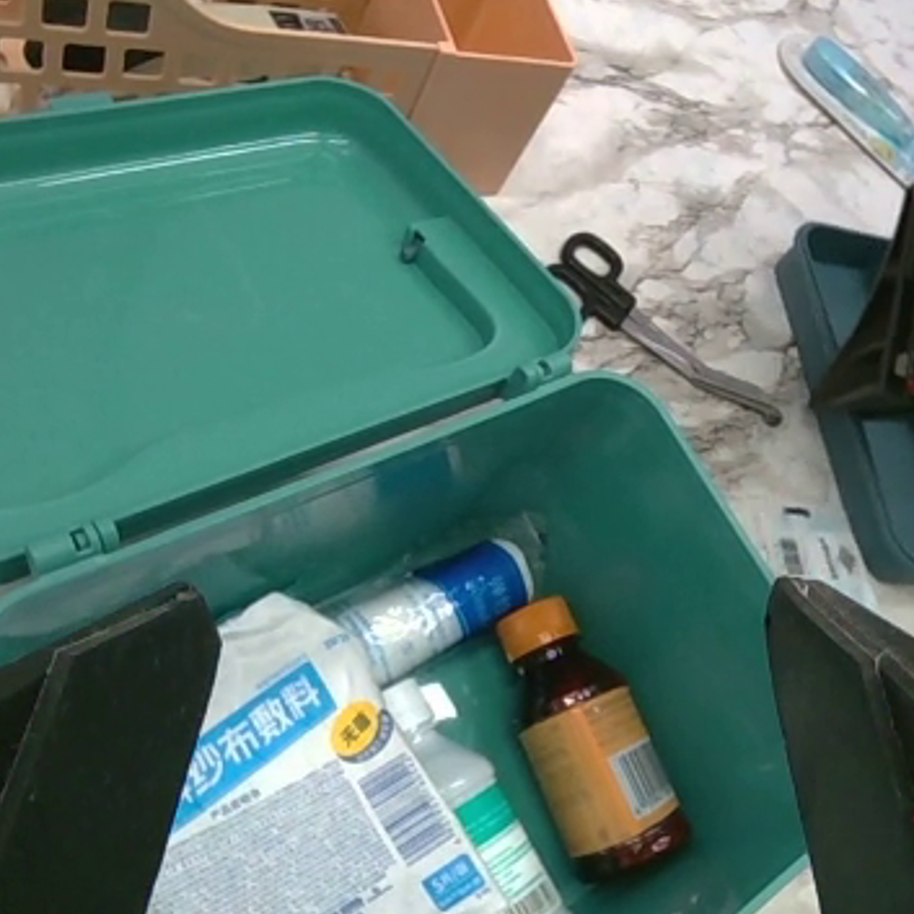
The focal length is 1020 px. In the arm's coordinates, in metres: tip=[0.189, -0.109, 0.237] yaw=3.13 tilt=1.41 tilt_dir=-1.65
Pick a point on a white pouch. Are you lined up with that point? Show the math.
White pouch: at (299, 824)
Where the gripper would land if lowered straight down: (269, 804)
Offset right in the image ≈ 0.008 m
Offset up in the image ≈ -0.004 m
Image right, in the arm's axes = (cos(yaw), sin(yaw)) = (cos(3.13), sin(3.13)) = (-1.000, 0.012)
Image up, in the arm's axes = (-sin(yaw), cos(yaw)) = (-0.012, -1.000)
Move = offset right × image right + offset up × image up = 0.008 × (-1.000, 0.012) + (-0.004) × (-0.012, -1.000) = (-0.008, 0.004) m
Goal = tip + move = (0.189, -0.109) + (-0.008, 0.004) = (0.181, -0.105) m
Length of the move = √((-0.008)² + 0.004²) = 0.009 m
Lined up (within 0.02 m)? 0.009 < 0.02, so yes
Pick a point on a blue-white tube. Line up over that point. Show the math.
Blue-white tube: at (438, 601)
Where the gripper would land if lowered straight down: (269, 804)
Offset right in the image ≈ 0.058 m
Offset up in the image ≈ 0.084 m
Image right, in the arm's axes = (cos(yaw), sin(yaw)) = (cos(3.13), sin(3.13)) = (-1.000, 0.012)
Image up, in the arm's axes = (-sin(yaw), cos(yaw)) = (-0.012, -1.000)
Move = offset right × image right + offset up × image up = 0.058 × (-1.000, 0.012) + 0.084 × (-0.012, -1.000) = (-0.059, -0.083) m
Goal = tip + move = (0.189, -0.109) + (-0.059, -0.083) = (0.130, -0.192) m
Length of the move = √((-0.059)² + (-0.083)²) = 0.102 m
Lined up to begin with (within 0.02 m)? 0.102 ≥ 0.02, so no
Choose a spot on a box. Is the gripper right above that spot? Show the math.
Box: at (710, 542)
Where the gripper would land if lowered straight down: (269, 804)
Offset right in the image ≈ 0.122 m
Offset up in the image ≈ 0.085 m
Image right, in the arm's axes = (cos(yaw), sin(yaw)) = (cos(3.13), sin(3.13)) = (-1.000, 0.012)
Image up, in the arm's axes = (-sin(yaw), cos(yaw)) = (-0.012, -1.000)
Move = offset right × image right + offset up × image up = 0.122 × (-1.000, 0.012) + 0.085 × (-0.012, -1.000) = (-0.123, -0.084) m
Goal = tip + move = (0.189, -0.109) + (-0.123, -0.084) = (0.066, -0.193) m
Length of the move = √((-0.123)² + (-0.084)²) = 0.149 m
Lined up (within 0.02 m)? 0.149 ≥ 0.02, so no
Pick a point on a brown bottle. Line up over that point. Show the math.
Brown bottle: at (594, 746)
Where the gripper would land if lowered straight down: (269, 804)
Offset right in the image ≈ 0.115 m
Offset up in the image ≈ 0.035 m
Image right, in the arm's axes = (cos(yaw), sin(yaw)) = (cos(3.13), sin(3.13)) = (-1.000, 0.012)
Image up, in the arm's axes = (-sin(yaw), cos(yaw)) = (-0.012, -1.000)
Move = offset right × image right + offset up × image up = 0.115 × (-1.000, 0.012) + 0.035 × (-0.012, -1.000) = (-0.115, -0.034) m
Goal = tip + move = (0.189, -0.109) + (-0.115, -0.034) = (0.074, -0.143) m
Length of the move = √((-0.115)² + (-0.034)²) = 0.120 m
Lined up to begin with (within 0.02 m)? 0.120 ≥ 0.02, so no
